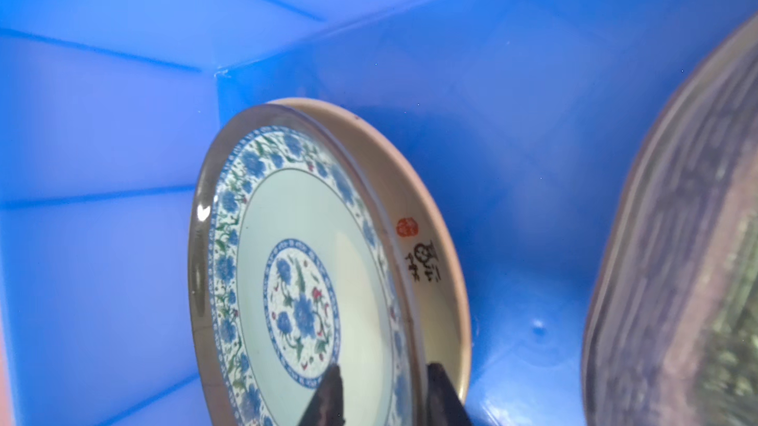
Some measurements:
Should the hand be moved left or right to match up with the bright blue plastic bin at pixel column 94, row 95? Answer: For alignment with the bright blue plastic bin at pixel column 94, row 95, the direction of travel is left.
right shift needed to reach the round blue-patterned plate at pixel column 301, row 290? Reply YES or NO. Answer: NO.
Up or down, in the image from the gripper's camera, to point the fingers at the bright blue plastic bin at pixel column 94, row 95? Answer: Pointing the TCP at the bright blue plastic bin at pixel column 94, row 95 means moving it in the image up.
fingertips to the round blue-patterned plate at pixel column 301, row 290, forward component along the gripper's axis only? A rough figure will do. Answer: Measured along the approach axis, the fingertips are short of the round blue-patterned plate at pixel column 301, row 290 by 49 mm.
